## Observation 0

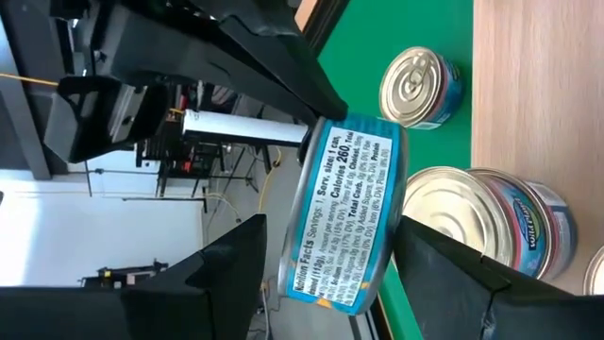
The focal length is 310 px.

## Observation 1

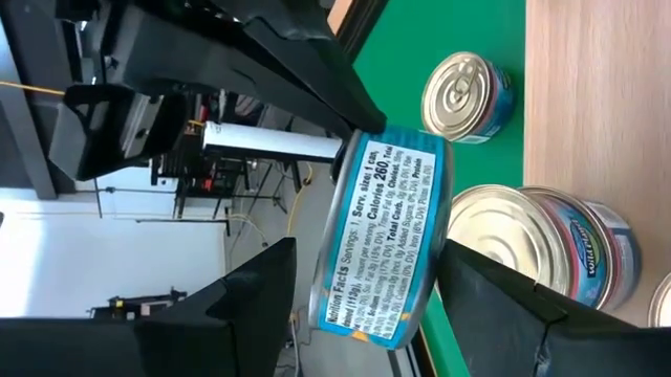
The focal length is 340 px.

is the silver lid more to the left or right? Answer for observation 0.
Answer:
right
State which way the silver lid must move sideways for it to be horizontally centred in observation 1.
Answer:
left
